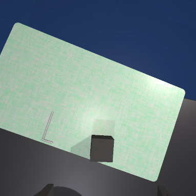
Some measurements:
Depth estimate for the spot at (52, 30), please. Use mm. 1319 mm
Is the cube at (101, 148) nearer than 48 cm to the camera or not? Yes
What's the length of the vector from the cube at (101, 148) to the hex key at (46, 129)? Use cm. 15.0 cm
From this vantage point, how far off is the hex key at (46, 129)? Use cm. 41.2 cm
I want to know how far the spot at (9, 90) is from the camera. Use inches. 16.4 in
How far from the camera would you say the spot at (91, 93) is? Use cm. 42.7 cm
